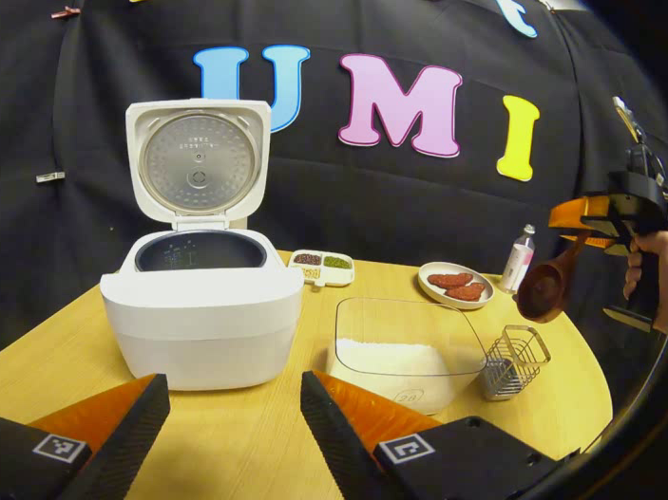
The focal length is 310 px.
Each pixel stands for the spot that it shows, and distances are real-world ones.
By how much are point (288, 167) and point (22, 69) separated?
93.3 centimetres

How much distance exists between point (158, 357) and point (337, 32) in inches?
36.63

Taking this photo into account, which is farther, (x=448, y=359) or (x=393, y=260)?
(x=393, y=260)

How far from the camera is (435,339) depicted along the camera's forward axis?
20.18 inches

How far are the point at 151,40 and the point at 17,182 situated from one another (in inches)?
26.17

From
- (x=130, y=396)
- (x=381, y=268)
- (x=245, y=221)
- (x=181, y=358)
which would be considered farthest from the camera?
(x=381, y=268)

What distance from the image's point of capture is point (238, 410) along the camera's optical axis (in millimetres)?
330

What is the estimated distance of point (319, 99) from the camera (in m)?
0.728

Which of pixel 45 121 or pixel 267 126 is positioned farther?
pixel 45 121

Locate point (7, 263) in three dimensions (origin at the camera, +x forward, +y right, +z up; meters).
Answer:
(0.486, -0.912, -0.058)

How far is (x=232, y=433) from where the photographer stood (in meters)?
0.293

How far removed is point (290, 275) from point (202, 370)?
16.3cm

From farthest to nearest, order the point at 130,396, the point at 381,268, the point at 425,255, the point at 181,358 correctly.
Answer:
the point at 425,255 → the point at 381,268 → the point at 181,358 → the point at 130,396

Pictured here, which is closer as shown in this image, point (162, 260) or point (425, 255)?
point (162, 260)

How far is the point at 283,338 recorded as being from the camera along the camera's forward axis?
1.076 feet

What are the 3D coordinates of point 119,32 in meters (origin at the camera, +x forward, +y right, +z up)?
(0.546, -0.597, 0.820)

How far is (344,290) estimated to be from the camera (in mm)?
671

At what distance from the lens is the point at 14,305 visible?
0.514 m

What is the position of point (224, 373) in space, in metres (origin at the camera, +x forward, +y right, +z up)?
(0.318, -0.119, -0.170)

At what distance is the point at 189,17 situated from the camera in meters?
0.580

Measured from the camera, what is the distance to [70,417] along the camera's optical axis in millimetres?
64

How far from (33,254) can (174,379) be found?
0.790 meters

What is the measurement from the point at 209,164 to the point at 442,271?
648mm
